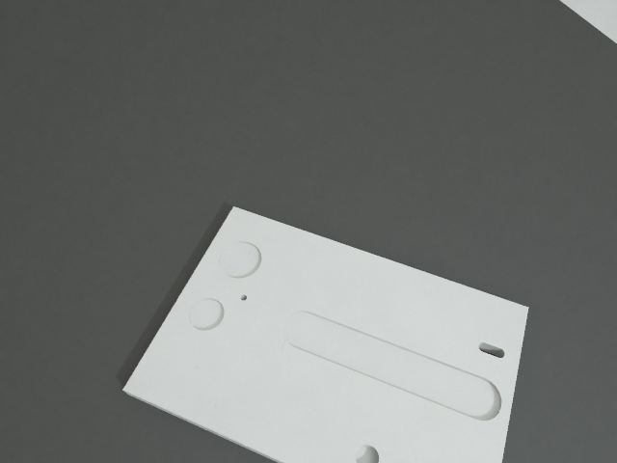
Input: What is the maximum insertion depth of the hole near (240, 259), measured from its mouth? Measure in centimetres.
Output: 0.3
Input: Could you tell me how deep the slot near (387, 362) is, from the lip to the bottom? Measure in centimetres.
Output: 0.3
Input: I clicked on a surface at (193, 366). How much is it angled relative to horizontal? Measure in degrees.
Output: 0
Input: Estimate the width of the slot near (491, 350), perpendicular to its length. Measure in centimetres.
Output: 0.6
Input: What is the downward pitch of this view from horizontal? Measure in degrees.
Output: 57
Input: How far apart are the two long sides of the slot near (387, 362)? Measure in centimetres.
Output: 2.5
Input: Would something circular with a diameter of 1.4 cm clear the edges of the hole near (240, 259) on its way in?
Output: Yes
